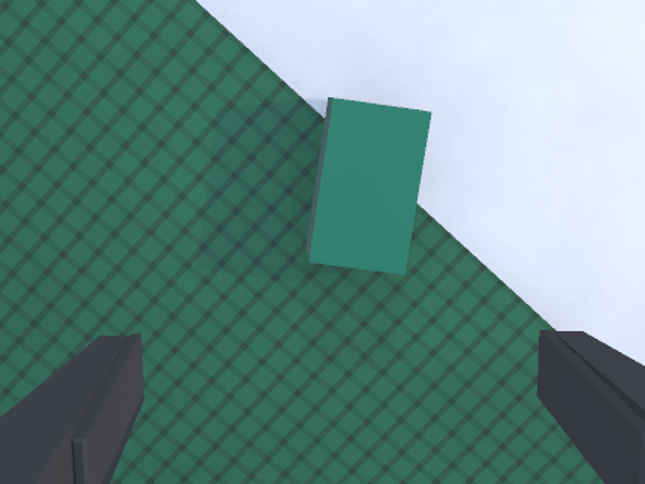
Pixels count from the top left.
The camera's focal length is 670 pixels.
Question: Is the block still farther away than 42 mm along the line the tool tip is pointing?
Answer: yep

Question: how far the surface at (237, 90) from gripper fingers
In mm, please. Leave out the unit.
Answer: 130

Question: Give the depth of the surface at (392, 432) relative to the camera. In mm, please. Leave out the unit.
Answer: 248

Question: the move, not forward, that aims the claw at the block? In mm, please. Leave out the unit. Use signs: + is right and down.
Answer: [18, -15]

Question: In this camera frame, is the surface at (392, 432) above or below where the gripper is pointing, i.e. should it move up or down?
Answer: down

